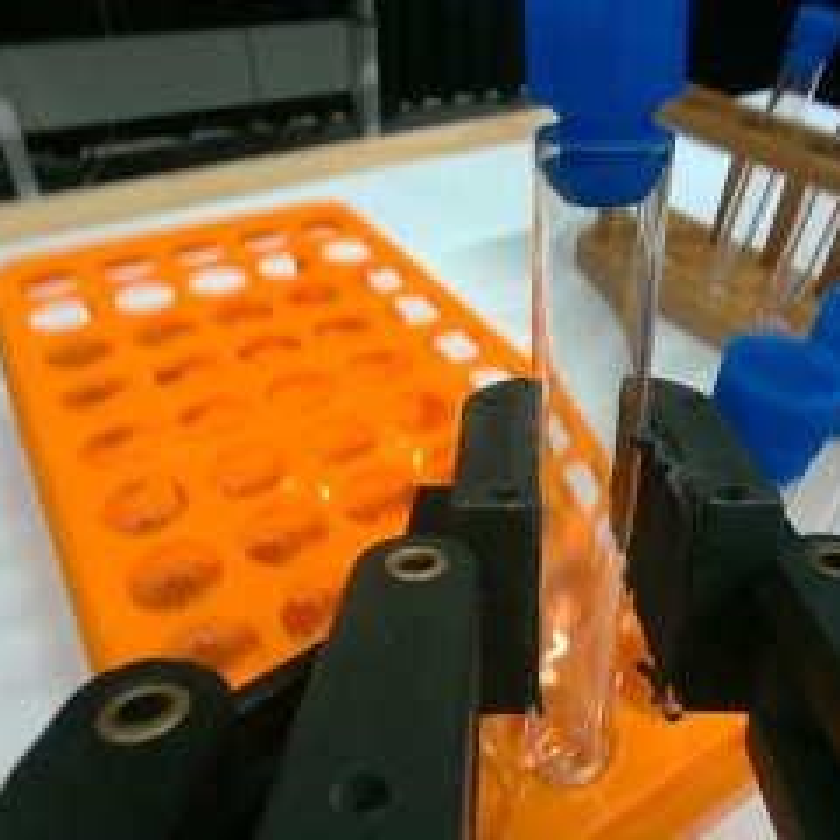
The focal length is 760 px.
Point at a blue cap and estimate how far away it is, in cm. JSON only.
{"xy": [782, 393], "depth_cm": 9.2}
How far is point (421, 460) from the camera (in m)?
0.182
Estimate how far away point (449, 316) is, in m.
0.234
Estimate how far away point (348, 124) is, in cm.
222.1
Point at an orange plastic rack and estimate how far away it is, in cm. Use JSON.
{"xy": [246, 362], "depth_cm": 21.2}
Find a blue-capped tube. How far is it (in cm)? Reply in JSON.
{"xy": [782, 106], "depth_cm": 28.4}
